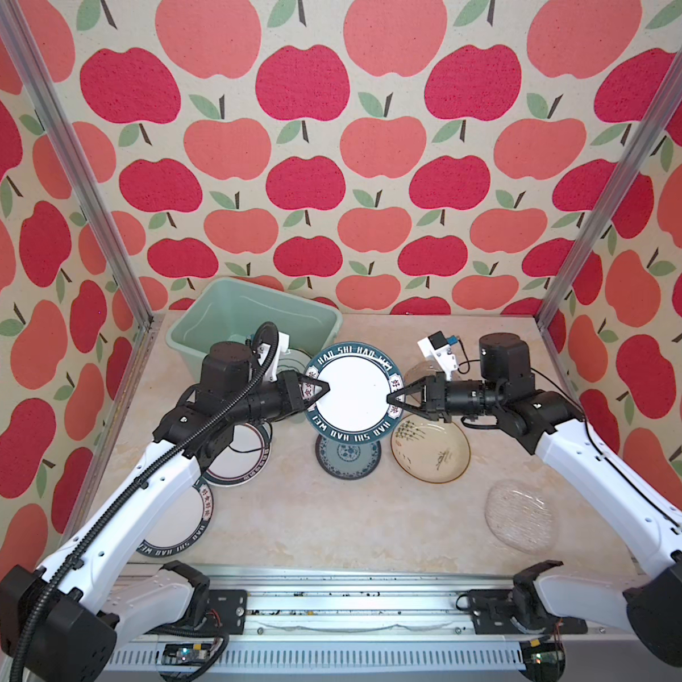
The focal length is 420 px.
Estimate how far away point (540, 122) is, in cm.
87.1
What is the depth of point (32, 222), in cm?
78.3
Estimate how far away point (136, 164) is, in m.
0.921
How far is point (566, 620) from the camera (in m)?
0.744
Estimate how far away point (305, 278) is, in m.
1.180
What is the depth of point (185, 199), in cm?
99.5
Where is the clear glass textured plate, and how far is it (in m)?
(523, 516), 0.870 m
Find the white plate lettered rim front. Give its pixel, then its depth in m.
(190, 519), 0.846 m
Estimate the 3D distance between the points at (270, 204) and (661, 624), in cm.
98.3
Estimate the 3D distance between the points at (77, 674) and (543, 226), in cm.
119.8
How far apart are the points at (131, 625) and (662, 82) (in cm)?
126.4
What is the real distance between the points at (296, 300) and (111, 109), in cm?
54.0
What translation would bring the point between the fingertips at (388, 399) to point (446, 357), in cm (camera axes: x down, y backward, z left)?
-7.4, 1.8, -9.5
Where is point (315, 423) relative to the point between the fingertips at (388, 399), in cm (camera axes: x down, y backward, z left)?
3.5, 3.6, 12.6
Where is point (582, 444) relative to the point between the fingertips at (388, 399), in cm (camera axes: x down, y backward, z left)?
3.3, 20.8, -20.5
